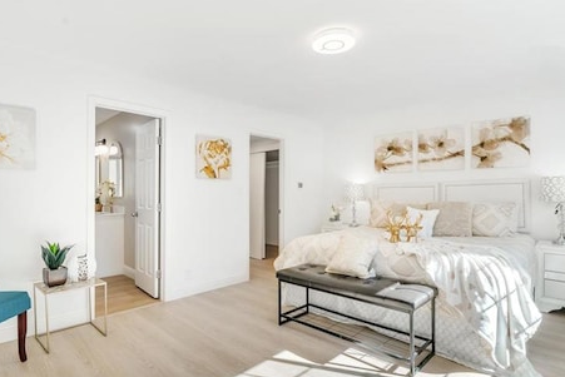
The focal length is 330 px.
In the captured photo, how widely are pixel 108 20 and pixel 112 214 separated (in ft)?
10.7

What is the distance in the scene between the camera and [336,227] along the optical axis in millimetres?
5085

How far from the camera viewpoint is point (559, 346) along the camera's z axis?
8.72 ft

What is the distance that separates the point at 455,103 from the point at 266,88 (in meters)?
2.59

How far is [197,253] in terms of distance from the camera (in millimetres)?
4036

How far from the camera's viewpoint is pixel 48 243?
2.80 metres

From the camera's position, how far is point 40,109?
9.49 feet

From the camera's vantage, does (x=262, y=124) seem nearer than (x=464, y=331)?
No

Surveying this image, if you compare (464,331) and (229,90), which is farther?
(229,90)

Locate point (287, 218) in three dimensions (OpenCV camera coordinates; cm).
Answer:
(7, 51, 538)

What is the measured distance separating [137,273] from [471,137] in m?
4.79

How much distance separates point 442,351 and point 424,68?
2.58 metres

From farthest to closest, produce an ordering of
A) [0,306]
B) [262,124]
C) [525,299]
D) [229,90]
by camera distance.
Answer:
[262,124] > [229,90] > [525,299] > [0,306]

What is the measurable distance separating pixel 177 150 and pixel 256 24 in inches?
75.7

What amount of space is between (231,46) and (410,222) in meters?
2.60

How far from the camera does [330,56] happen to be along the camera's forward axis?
3.06 m

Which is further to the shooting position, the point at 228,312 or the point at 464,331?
the point at 228,312

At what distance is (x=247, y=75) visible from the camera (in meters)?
3.49

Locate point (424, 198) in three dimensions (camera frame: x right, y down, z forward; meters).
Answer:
(2.02, 0.16, 4.72)

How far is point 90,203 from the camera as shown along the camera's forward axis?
3158mm

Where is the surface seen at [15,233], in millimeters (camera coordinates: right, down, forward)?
(-2289, 391, 2716)

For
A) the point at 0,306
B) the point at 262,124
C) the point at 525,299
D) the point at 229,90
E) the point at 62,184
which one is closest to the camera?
the point at 0,306

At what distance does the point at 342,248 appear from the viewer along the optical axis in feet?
9.46
